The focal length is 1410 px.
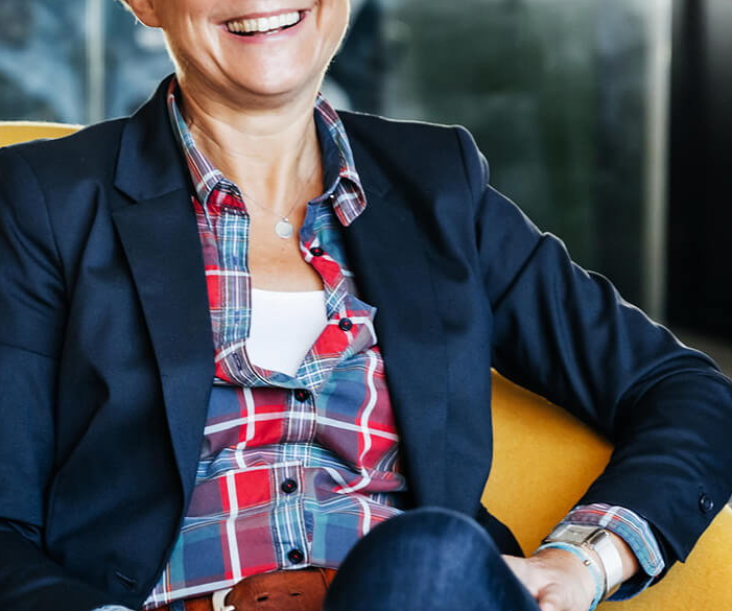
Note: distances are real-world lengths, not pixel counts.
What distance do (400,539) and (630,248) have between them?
3.65 metres

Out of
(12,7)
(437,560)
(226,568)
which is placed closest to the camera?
(437,560)

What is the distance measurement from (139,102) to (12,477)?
7.79 feet

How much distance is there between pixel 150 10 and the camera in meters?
1.51

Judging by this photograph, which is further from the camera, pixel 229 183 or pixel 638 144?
pixel 638 144

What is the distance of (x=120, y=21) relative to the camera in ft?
11.5

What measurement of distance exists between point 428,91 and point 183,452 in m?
2.91

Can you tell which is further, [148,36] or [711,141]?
[711,141]

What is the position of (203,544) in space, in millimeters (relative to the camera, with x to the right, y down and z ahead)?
(-151, 221, 1301)

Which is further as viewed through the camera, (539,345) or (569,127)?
(569,127)

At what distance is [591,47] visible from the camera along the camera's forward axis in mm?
4305

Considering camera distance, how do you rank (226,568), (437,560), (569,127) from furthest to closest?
(569,127) → (226,568) → (437,560)

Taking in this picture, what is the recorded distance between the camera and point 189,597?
4.28 ft

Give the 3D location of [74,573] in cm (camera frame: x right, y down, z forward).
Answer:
(-27, 25, 131)

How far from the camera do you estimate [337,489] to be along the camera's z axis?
1365mm

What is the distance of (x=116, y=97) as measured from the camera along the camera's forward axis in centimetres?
356

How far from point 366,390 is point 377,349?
51 mm

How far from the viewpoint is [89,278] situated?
1340 mm

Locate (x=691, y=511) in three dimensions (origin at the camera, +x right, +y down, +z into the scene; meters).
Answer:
(0.31, 0.19, 1.34)

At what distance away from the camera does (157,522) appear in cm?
129

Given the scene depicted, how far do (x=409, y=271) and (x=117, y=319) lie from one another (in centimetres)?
30

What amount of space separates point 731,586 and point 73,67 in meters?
2.54

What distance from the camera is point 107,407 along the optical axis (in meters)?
1.31
